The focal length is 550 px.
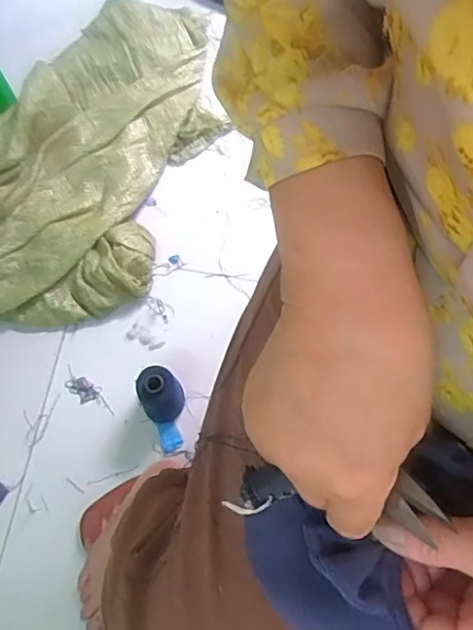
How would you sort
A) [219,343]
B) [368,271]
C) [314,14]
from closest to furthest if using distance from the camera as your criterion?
[368,271] → [314,14] → [219,343]

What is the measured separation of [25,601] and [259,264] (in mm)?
580

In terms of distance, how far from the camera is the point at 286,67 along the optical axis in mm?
242

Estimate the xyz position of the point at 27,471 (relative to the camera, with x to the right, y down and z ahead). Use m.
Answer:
(-0.290, 0.219, 0.777)

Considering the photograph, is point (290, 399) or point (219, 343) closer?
point (290, 399)

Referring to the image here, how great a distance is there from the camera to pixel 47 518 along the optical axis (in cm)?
76.2

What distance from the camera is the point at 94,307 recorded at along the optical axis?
83.2 centimetres

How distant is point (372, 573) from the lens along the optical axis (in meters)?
0.26

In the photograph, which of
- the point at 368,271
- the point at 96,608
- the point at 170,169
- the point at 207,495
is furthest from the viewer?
the point at 170,169

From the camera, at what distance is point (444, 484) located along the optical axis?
0.29 meters

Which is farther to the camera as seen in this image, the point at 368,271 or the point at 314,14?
the point at 314,14

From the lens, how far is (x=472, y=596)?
255 millimetres

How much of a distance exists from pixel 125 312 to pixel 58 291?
102 mm

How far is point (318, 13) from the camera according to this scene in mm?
239

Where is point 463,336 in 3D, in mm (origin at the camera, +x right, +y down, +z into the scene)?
(120, 12, 283)

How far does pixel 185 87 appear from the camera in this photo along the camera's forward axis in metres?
0.97

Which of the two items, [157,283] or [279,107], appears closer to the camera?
[279,107]

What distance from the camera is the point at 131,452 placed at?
78.3cm

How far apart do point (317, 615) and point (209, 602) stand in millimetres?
69

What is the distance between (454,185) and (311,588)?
0.20m

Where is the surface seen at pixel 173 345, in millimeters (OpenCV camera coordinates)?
(-94, 47, 834)

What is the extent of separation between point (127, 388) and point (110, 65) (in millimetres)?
557

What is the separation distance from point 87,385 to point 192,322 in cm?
17.9
